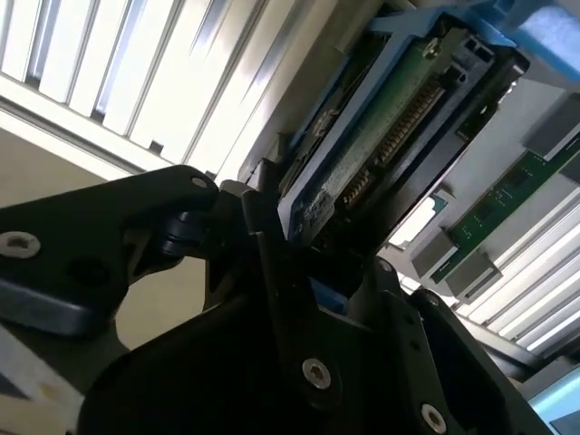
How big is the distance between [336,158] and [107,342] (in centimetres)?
8.5

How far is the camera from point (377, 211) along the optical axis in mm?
101

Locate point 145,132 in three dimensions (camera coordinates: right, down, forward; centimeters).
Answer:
(-9.6, -5.8, 23.5)

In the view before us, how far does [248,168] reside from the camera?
0.799ft

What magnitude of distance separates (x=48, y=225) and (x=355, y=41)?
0.174m

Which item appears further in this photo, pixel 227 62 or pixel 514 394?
pixel 227 62

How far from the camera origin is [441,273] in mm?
254

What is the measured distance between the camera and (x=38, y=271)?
2.33 inches

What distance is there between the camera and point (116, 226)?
0.247 ft

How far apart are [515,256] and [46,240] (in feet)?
1.050

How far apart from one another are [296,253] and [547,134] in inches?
8.06

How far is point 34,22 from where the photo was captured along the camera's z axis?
0.202 meters

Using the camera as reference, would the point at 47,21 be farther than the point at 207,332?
Yes

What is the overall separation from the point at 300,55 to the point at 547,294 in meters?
0.291

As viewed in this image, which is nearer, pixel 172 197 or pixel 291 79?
pixel 172 197

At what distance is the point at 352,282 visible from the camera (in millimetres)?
109

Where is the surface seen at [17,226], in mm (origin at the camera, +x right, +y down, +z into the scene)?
(-50, 1, 65)

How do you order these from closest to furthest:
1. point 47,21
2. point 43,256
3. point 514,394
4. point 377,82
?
point 43,256 < point 514,394 < point 377,82 < point 47,21

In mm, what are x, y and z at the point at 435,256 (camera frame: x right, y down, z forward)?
(104, 26, 256)

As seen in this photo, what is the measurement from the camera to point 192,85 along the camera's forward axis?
8.67 inches

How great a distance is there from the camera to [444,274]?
25.2cm

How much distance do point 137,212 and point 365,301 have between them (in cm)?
6.5

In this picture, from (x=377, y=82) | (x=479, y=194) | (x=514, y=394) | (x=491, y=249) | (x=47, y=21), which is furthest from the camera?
(x=491, y=249)
